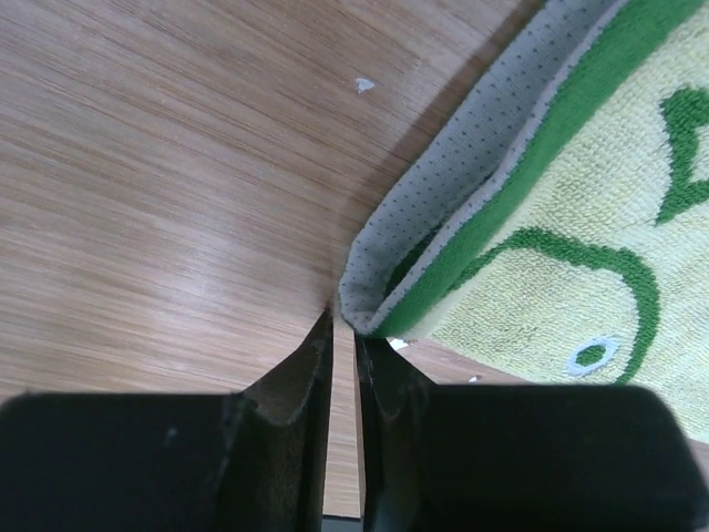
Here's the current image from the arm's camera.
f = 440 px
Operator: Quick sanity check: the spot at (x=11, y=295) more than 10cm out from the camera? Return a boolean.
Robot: true
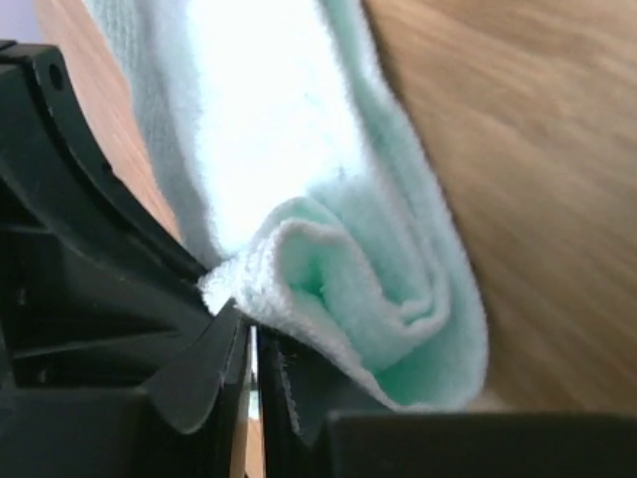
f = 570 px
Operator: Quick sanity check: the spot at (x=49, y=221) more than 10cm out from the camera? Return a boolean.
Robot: true
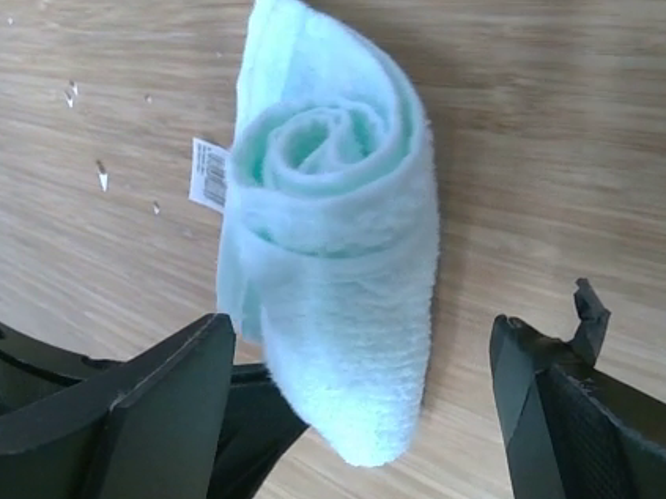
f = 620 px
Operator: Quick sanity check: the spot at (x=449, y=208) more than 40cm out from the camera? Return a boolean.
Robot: false
